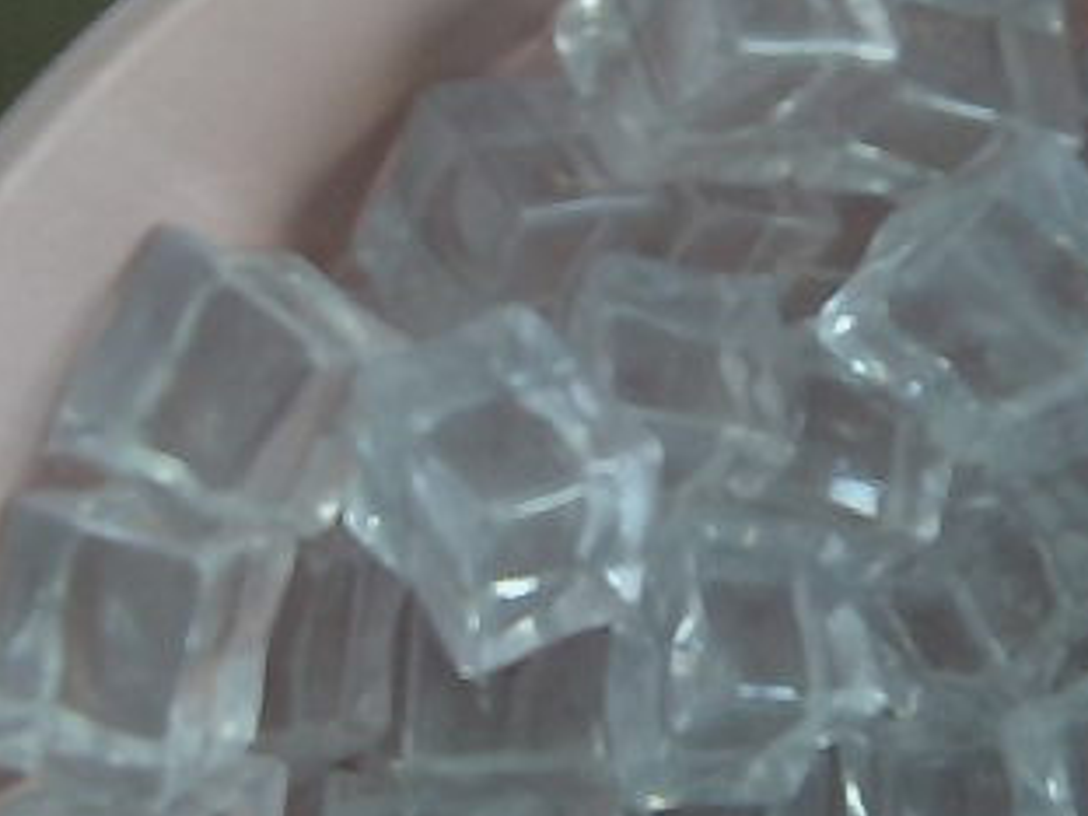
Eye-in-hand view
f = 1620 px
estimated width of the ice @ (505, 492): 2.6 centimeters
